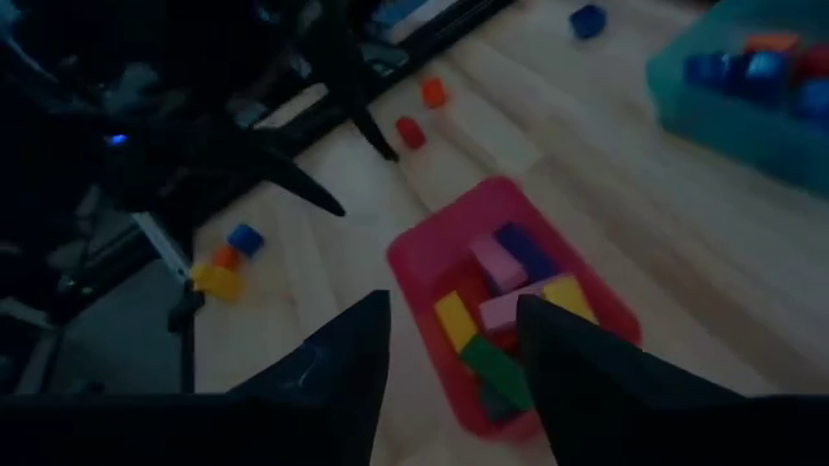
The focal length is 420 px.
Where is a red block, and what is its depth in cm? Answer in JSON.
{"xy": [412, 136], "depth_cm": 53.3}
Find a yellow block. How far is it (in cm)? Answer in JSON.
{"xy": [454, 315], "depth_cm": 36.2}
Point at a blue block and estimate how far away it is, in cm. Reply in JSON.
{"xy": [513, 238], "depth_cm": 37.7}
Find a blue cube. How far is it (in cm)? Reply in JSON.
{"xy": [586, 21], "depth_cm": 51.7}
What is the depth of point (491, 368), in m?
0.31
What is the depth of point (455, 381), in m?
0.31
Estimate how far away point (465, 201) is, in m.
0.37
